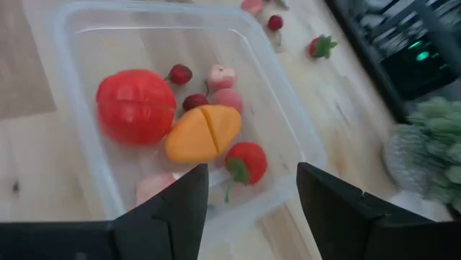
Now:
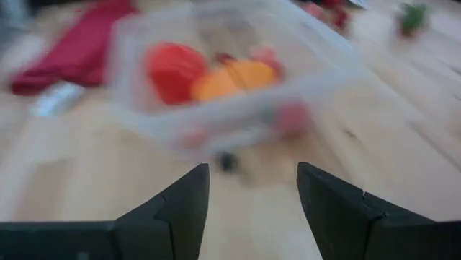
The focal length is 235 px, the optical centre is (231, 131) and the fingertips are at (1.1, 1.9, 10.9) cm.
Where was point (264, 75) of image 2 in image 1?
[233, 127]
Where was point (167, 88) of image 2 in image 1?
[133, 134]
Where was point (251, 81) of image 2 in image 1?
[222, 132]
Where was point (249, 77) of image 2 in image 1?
[219, 130]
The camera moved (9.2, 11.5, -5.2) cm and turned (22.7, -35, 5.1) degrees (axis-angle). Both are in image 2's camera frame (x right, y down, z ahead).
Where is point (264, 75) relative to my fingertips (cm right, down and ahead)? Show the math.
In image 1: (233, 127)
Lens distortion: small
With the camera's turn undone = (233, 127) rotated by (-22.7, 35, -5.1) degrees = (414, 231)
Disparity in y = 231 - 75 = 156 px
Pixels from centre = 231 - 131 = 100 px
Depth = (focal length · move down - pixels from centre · move ahead) / disparity = (235 · 11.5 - 100 · (-5.2)) / 156 = (2702.5 - (-520)) / 156 = 3222.5 / 156 = 20.7 cm
Right of the camera = (x - centre x) · depth / focal length = (264 - 231) · 20.7 / 235 = 2.9 cm
Down from the camera = (y - centre y) · depth / focal length = (75 - 131) · 20.7 / 235 = -4.9 cm
Offset = (right, down, depth) - fingertips = (2.9, -4.9, 20.7) - (1.1, 1.9, 10.9) = (1.8, -6.8, 9.8) cm
Between the fingers? no
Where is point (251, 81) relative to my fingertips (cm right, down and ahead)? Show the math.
In image 1: (222, 132)
Lens distortion: small
With the camera's turn undone = (222, 132) rotated by (-22.7, 35, -5.1) degrees = (398, 238)
Disparity in y = 238 - 81 = 157 px
Pixels from centre = 238 - 131 = 107 px
Depth = (focal length · move down - pixels from centre · move ahead) / disparity = (235 · 11.5 - 107 · (-5.2)) / 157 = (2702.5 - (-556.4)) / 157 = 3258.9 / 157 = 20.8 cm
Right of the camera = (x - centre x) · depth / focal length = (251 - 231) · 20.8 / 235 = 1.8 cm
Down from the camera = (y - centre y) · depth / focal length = (81 - 131) · 20.8 / 235 = -4.4 cm
Offset = (right, down, depth) - fingertips = (1.8, -4.4, 20.8) - (1.1, 1.9, 10.9) = (0.7, -6.3, 9.9) cm
Between the fingers? no
